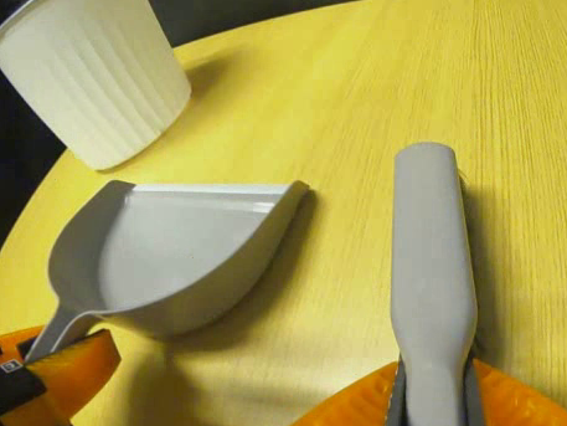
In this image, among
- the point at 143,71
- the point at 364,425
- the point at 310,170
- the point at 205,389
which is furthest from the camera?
the point at 143,71

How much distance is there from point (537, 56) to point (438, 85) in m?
0.099

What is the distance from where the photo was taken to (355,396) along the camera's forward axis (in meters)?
0.108

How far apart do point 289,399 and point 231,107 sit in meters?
0.321

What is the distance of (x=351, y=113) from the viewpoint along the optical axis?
31.0cm

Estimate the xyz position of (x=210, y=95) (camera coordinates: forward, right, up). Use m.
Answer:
(0.451, -0.094, 0.151)

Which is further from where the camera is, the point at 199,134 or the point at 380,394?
the point at 199,134

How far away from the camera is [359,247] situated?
220 mm

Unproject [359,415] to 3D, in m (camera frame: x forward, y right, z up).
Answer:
(0.097, 0.016, -0.064)

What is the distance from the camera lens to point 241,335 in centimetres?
21.8

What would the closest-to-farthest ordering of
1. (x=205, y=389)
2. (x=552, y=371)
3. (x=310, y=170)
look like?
(x=552, y=371) < (x=205, y=389) < (x=310, y=170)

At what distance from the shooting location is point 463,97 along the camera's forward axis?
27.2cm

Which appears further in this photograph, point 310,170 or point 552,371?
point 310,170

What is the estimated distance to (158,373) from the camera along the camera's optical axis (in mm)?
228

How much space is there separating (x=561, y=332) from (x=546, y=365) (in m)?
0.020

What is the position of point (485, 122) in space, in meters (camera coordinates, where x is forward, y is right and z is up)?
(0.245, 0.137, 0.073)

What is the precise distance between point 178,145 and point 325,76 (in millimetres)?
166

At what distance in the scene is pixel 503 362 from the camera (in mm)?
145

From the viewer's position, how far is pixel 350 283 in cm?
20.8

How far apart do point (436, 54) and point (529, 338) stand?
29.9 centimetres

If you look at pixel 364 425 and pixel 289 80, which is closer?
pixel 364 425

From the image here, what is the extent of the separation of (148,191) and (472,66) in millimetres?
309

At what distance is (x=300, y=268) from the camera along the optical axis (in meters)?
0.229
